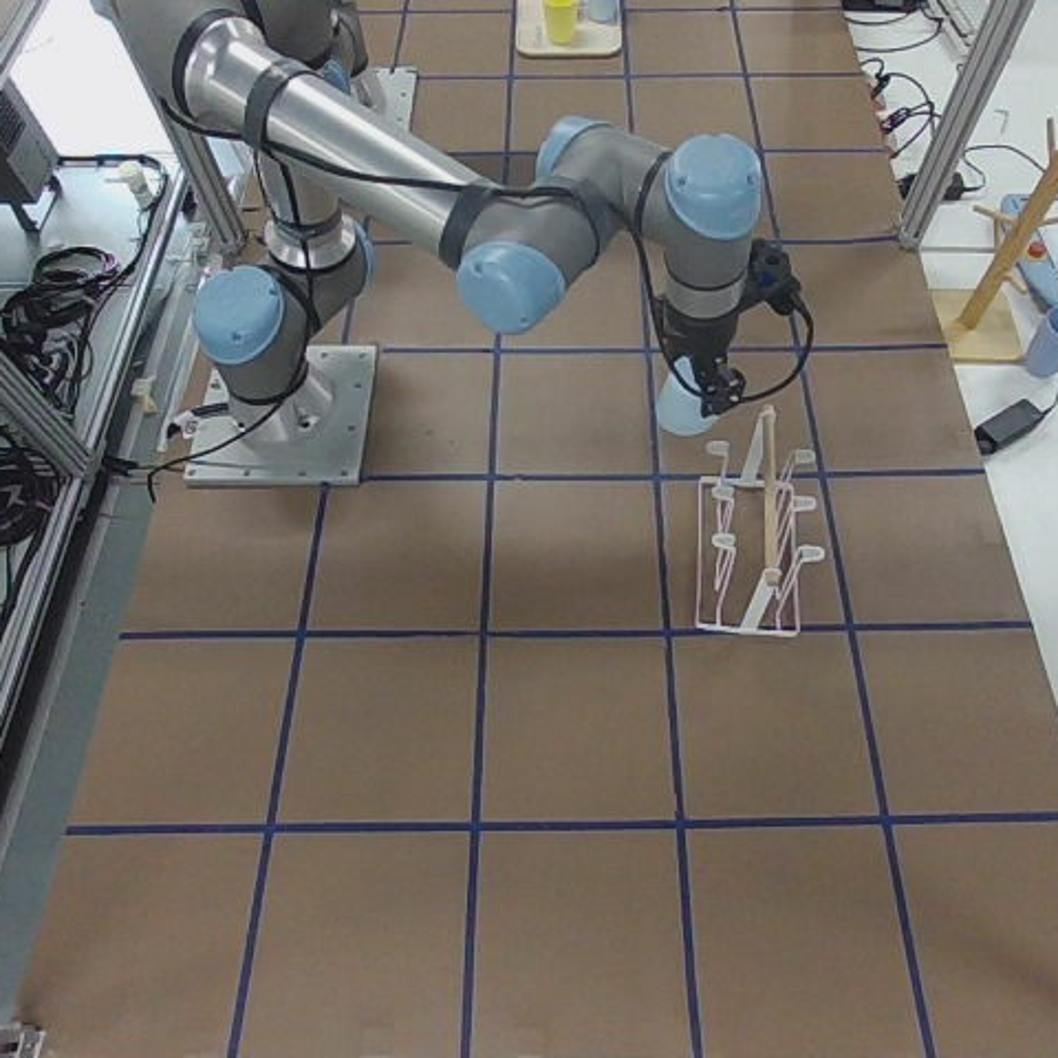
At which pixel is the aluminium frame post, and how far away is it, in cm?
(990, 51), 110.8 cm
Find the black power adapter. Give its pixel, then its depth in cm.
(1026, 415), 130.1 cm
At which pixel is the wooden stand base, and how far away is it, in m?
(984, 320), 1.396 m
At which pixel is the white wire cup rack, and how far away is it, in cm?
(748, 554), 111.6 cm
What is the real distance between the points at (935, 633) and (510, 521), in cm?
58.5
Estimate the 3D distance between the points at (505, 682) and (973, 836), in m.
0.575
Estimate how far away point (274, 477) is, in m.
1.177
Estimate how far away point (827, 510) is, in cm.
114.9
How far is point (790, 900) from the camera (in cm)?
90.7
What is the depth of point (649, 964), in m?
0.874
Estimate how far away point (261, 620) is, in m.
1.073
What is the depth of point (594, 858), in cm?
92.7
